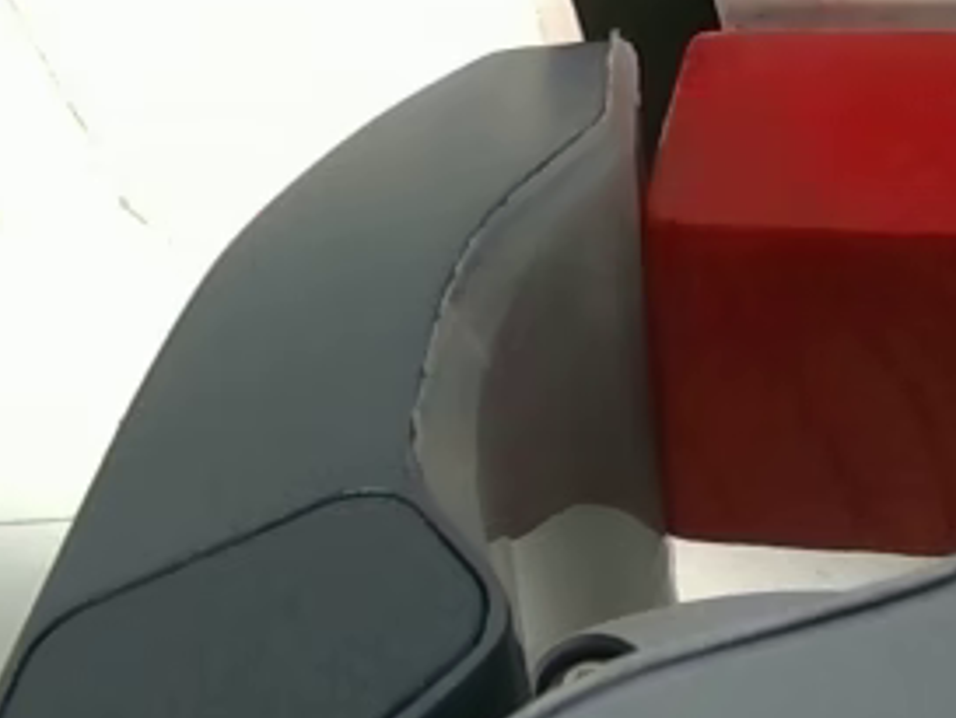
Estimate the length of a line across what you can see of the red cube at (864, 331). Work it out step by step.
True size ≈ 5.4 cm
Opposite edges: (864, 29), (864, 548)
Size in the image = 548 - 29 = 519 px
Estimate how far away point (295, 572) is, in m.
0.07
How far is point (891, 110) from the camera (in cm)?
13.4
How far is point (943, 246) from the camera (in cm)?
11.5
